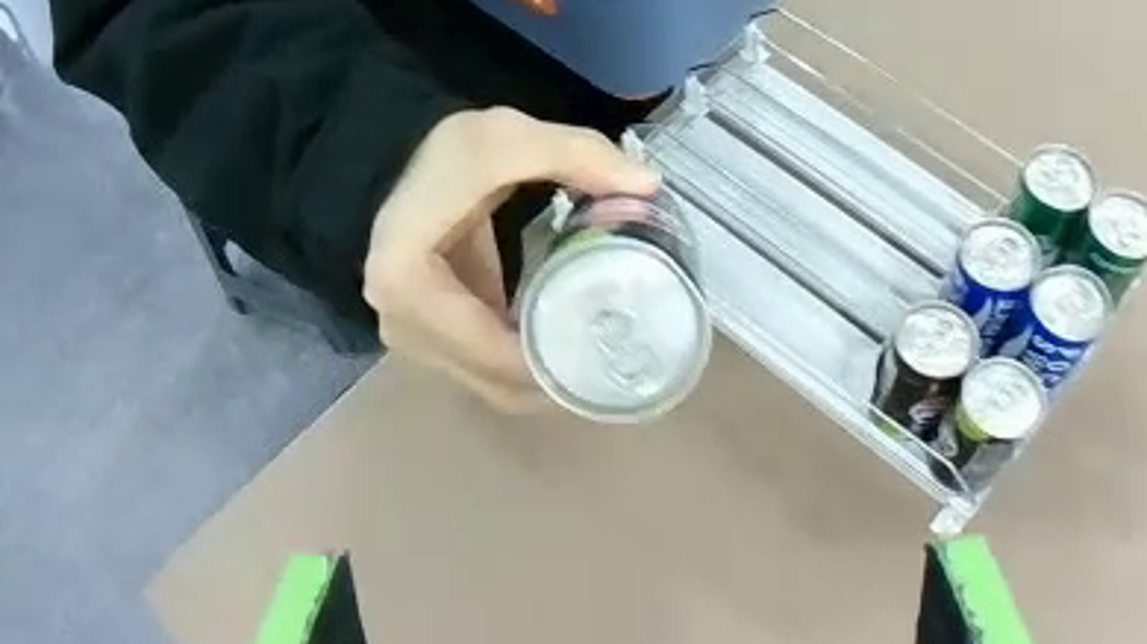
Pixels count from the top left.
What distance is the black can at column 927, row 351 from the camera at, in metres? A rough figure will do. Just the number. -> 0.62
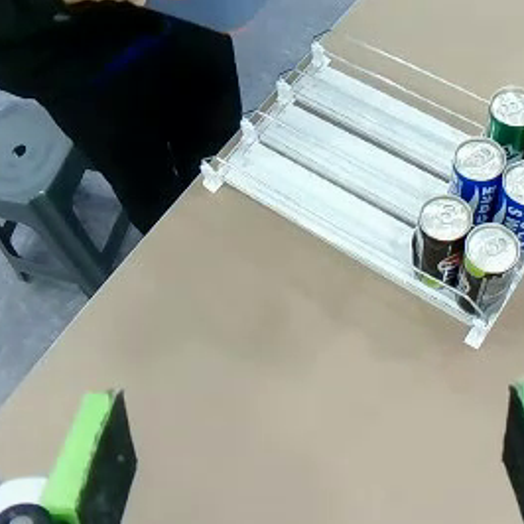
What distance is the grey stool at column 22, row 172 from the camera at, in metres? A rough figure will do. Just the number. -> 1.48
